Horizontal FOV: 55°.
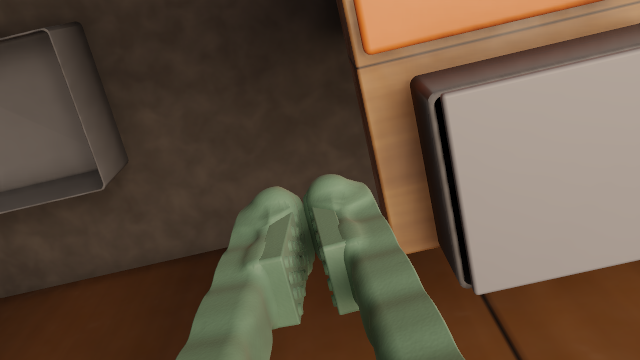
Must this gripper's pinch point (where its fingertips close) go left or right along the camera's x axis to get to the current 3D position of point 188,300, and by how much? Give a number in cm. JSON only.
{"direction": "left", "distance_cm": 20.4}

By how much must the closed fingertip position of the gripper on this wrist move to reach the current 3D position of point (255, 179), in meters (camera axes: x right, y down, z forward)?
(-0.112, -0.014, 0.914)

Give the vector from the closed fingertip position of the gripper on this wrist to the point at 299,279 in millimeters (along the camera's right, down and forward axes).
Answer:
(-2, 11, -24)

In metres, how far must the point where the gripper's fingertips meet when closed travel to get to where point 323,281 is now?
0.76

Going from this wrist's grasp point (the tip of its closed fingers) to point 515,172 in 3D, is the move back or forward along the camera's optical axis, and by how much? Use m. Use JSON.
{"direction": "forward", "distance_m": 0.099}

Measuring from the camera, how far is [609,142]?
0.882ft

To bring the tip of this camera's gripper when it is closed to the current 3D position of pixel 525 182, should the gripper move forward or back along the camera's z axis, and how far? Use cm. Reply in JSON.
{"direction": "forward", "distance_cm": 10.1}

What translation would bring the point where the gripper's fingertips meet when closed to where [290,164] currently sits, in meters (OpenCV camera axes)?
(-0.049, -0.040, 0.907)

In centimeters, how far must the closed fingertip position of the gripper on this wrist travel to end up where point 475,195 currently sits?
12.6

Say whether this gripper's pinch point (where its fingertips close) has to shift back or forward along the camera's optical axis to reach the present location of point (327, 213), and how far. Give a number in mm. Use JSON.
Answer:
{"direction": "back", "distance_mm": 19}

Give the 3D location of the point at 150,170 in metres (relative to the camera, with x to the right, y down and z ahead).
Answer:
(-0.299, -0.017, 1.076)

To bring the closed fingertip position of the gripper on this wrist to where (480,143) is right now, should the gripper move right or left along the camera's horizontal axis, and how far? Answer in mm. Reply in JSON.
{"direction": "right", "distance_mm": 73}

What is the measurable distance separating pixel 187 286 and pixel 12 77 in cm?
45.3

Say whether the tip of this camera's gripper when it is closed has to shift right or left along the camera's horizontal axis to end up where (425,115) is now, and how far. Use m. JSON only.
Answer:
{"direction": "right", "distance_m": 0.052}

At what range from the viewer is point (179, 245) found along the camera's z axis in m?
1.12

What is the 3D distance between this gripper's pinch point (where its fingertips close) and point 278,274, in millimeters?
37

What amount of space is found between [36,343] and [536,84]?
2.986 ft

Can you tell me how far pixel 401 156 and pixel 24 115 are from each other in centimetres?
89.8

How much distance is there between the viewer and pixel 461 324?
2.411 ft

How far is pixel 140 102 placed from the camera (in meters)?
1.04
